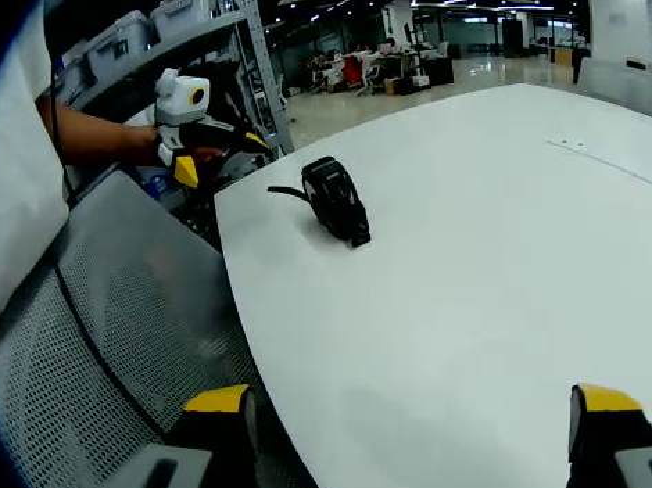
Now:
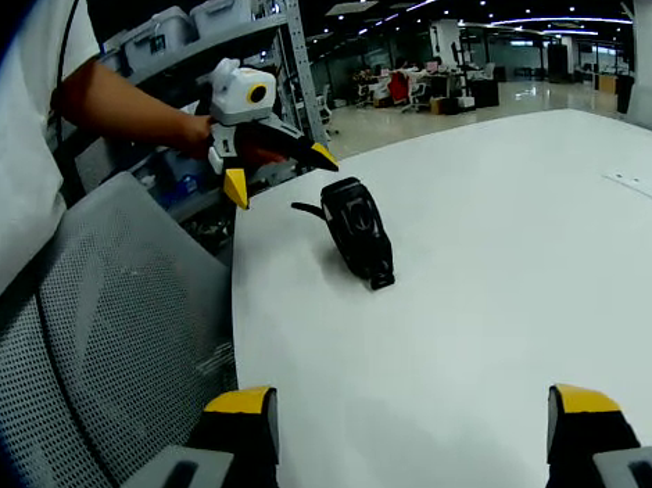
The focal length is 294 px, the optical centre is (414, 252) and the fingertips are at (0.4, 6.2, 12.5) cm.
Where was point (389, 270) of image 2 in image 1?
[366, 230]
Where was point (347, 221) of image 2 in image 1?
[328, 191]
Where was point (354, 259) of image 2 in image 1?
[335, 224]
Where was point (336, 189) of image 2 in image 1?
[315, 167]
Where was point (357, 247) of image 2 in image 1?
[336, 213]
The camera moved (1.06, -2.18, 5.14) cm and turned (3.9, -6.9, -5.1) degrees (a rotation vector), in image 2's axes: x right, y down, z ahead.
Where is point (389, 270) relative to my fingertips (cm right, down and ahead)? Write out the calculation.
Match in image 1: (366, 230)
Lens distortion: small
Corrected for the turn = (366, 230) rotated by (-3.9, 6.9, 5.1) degrees = (403, 248)
Parallax in y = 248 − 270 = -22 px
Pixels from centre = 248 − 252 = -4 px
Depth = (focal length × move down − pixels from centre × move ahead) / parallax = (294 × (-2.18) − (-4) × 5.14) / (-22) = (-640.92 − (-20.56)) / (-22) = -620.36 / (-22) = 28.2 cm
Right of the camera = (x − centre x) × depth / focal length = (389 − 414) × 28.2 / 294 = -2.4 cm
Down from the camera = (y − centre y) × depth / focal length = (270 − 252) × 28.2 / 294 = 1.7 cm
Offset = (right, down, depth) − fingertips = (-2.4, 1.7, 28.2) − (0.4, 6.2, 12.5) = (-2.8, -4.5, 15.7) cm
Would the fingertips close on that exact spot? no
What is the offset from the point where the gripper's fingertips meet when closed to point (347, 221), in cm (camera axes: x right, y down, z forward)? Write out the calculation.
Match in image 1: (328, 191)
Lens distortion: too large to triangulate
Depth ≈ 26.7 cm
Right of the camera ≈ -6.3 cm
Down from the camera ≈ -2.9 cm
Offset = (right, down, depth) − fingertips = (-6.3, -2.9, 26.7) − (0.4, 6.2, 12.5) = (-6.7, -9.1, 14.2) cm
Would the fingertips close on that exact spot? no
